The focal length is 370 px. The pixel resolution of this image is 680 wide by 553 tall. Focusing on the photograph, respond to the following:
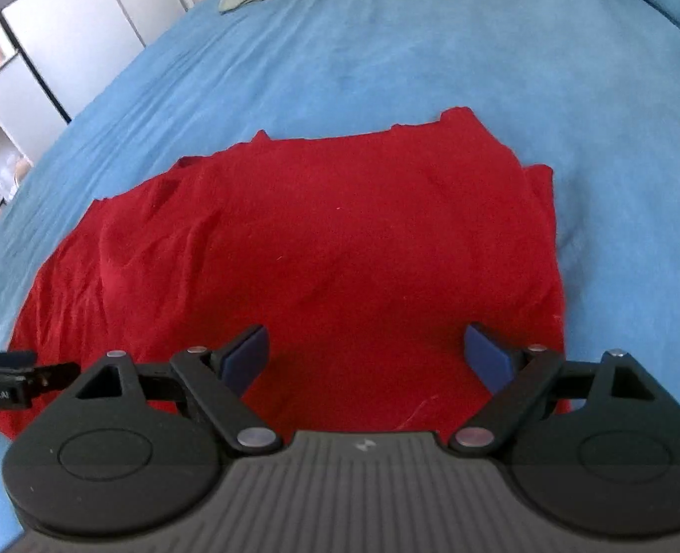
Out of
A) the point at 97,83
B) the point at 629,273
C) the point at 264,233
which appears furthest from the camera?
the point at 97,83

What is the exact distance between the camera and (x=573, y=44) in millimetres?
222

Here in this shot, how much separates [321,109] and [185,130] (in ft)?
0.612

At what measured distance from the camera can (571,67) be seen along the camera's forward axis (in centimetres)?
20.5

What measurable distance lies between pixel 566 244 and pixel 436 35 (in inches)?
11.30

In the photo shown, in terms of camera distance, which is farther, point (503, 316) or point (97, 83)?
point (97, 83)

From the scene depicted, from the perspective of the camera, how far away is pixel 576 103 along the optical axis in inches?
7.17

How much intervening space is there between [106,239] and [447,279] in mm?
228

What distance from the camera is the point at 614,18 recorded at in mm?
228

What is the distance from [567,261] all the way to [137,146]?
48.9cm

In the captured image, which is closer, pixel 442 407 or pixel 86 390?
pixel 86 390

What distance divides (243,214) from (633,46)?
335 mm

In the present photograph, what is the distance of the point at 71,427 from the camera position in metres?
0.053

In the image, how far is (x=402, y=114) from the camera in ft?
0.769

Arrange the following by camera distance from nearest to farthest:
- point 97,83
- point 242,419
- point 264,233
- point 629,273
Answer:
1. point 242,419
2. point 629,273
3. point 264,233
4. point 97,83

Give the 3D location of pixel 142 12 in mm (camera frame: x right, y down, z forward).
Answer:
(-789, -986, 1000)

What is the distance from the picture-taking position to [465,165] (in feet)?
0.538

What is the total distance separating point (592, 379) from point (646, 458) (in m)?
0.038

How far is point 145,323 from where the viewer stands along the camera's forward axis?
17.0 cm

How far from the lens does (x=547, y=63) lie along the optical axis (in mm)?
218

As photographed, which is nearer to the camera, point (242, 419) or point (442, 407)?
point (242, 419)

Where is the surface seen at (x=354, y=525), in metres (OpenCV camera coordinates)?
(0.001, 0.034, 0.043)

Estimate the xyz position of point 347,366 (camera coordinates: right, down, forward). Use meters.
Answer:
(0.003, 0.034, 0.136)
